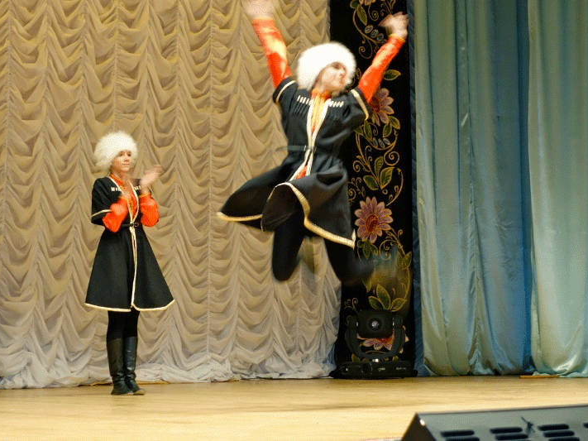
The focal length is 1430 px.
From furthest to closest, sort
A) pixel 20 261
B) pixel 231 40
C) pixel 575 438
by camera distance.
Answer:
pixel 231 40
pixel 20 261
pixel 575 438

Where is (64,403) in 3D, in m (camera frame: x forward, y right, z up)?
(6.86, -1.10, -0.88)

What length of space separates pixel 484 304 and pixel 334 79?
5740mm

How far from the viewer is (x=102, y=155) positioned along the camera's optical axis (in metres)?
7.94

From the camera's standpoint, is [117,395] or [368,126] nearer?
[117,395]

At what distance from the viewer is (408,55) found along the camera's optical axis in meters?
11.7

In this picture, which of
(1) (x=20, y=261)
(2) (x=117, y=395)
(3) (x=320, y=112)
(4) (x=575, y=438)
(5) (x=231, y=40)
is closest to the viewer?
(4) (x=575, y=438)

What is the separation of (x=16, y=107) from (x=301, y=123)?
12.5 ft

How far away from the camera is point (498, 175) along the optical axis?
11.7 m

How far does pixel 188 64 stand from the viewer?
34.3 feet

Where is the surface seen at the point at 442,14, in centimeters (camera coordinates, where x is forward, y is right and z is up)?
(1164, 121, 167)

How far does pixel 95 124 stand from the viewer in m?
9.74

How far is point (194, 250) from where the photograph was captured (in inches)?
407

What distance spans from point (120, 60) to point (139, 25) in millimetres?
326

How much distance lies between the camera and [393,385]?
30.4 ft

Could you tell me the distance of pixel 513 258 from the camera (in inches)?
459

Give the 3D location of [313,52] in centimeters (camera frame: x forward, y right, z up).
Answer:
(608, 8, 71)

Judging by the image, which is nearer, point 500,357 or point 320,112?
point 320,112

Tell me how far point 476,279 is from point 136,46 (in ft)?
11.1

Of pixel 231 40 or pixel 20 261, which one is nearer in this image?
pixel 20 261

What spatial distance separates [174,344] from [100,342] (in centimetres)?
66

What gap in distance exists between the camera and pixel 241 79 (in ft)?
35.5

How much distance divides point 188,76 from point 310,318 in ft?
6.94
